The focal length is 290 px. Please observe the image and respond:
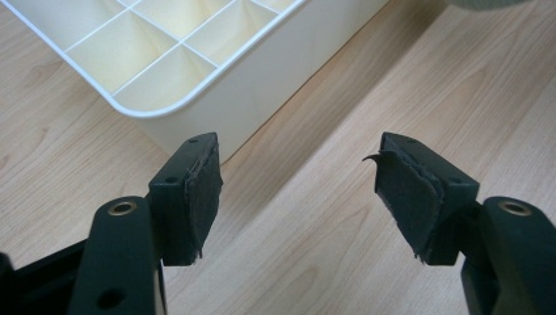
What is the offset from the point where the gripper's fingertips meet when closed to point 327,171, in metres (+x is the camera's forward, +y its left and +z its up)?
(0.074, -0.023, -0.001)

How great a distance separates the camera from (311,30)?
0.576 ft

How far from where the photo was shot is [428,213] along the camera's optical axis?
0.078 meters

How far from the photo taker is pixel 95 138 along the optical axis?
0.219 meters

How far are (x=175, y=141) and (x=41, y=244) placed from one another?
125 mm

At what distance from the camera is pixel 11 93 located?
25.1 centimetres

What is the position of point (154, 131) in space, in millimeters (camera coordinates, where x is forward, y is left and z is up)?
(140, 61, 13)

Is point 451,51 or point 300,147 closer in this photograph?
point 300,147

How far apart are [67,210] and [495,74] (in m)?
0.320

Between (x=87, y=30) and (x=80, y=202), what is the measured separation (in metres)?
0.147

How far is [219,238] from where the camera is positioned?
0.571 feet

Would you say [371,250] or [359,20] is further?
[359,20]

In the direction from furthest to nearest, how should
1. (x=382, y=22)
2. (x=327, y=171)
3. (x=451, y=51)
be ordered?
(x=382, y=22) > (x=451, y=51) > (x=327, y=171)

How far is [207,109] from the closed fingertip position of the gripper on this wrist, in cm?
6.1

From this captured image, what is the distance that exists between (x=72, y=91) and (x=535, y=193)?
0.348 meters

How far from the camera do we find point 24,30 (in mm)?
289

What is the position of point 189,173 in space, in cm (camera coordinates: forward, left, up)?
(8.0, 2.5, -0.5)

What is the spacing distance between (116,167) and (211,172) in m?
0.144

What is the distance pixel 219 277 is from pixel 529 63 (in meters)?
0.264

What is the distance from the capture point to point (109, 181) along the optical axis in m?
0.200

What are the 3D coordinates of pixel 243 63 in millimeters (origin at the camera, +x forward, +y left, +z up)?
(142, 17, 47)

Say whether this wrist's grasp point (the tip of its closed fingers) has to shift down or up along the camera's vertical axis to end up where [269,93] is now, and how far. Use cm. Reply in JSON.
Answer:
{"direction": "up", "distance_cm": 4.8}

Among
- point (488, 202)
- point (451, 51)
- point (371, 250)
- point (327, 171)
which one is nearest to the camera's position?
point (488, 202)

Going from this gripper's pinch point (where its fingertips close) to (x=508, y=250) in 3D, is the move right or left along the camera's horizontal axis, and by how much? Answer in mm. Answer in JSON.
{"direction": "right", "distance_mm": 36}

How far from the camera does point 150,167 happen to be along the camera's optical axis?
0.663 ft

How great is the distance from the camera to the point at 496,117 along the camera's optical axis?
7.57 inches
